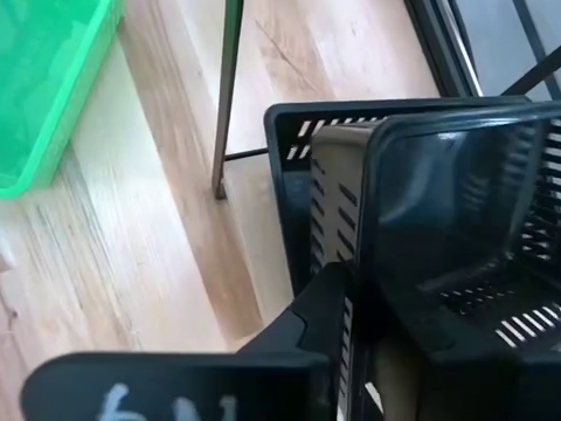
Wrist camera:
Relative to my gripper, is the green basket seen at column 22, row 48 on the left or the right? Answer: Left.
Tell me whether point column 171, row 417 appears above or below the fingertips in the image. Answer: Below.
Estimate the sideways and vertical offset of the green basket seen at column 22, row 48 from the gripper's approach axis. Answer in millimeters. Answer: 182 mm to the left; 68 mm up.
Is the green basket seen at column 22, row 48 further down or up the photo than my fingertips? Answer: Up.
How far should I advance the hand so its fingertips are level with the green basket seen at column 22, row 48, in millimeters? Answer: 144 mm.
